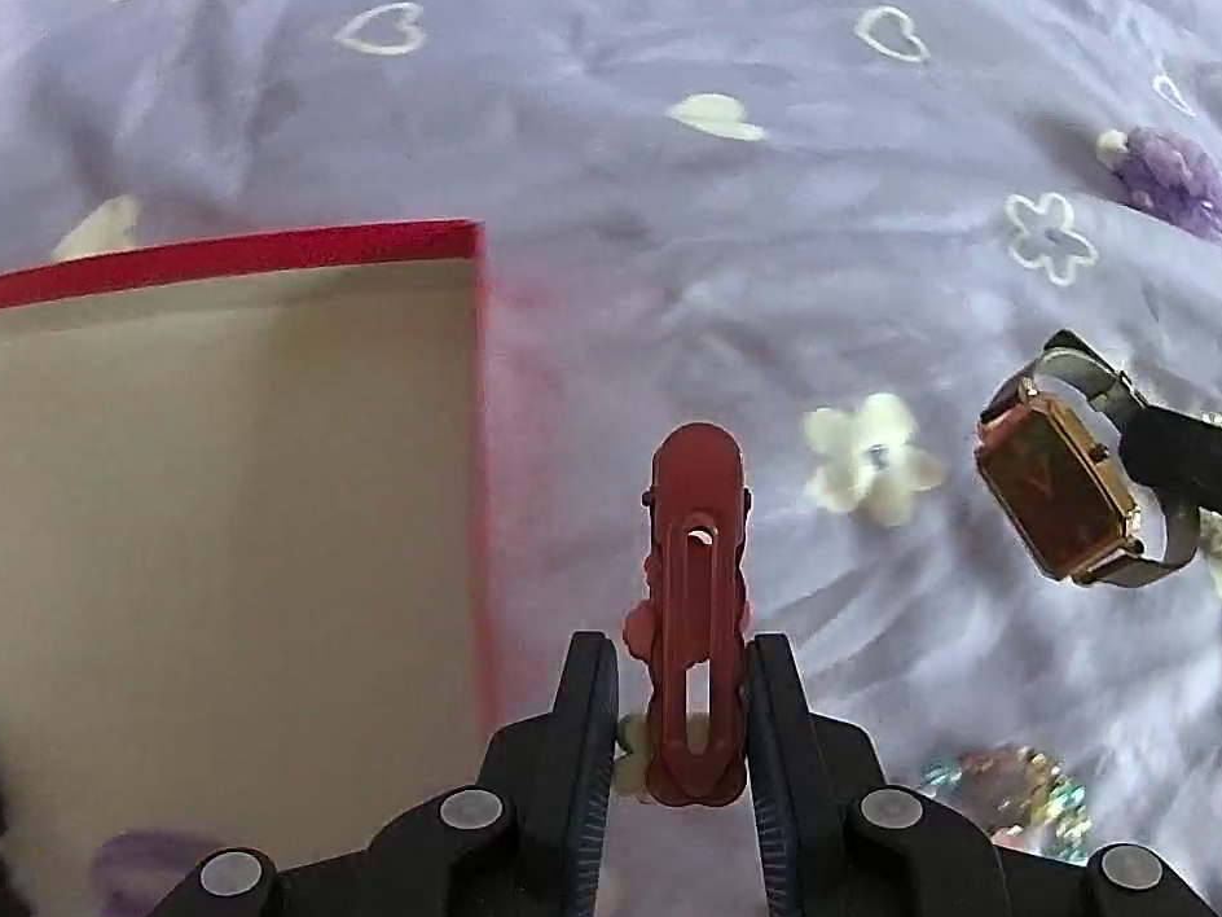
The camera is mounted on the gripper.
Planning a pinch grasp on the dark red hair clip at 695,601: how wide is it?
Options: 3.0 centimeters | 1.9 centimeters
1.9 centimeters
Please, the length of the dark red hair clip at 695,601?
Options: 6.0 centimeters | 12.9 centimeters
6.0 centimeters
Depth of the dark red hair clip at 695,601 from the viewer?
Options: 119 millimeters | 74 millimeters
119 millimeters
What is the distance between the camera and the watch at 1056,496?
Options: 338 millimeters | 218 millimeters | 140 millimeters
140 millimeters
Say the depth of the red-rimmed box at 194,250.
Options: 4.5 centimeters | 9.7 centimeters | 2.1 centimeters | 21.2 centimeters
21.2 centimeters
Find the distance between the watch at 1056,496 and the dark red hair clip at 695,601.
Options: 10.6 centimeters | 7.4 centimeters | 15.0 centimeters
7.4 centimeters
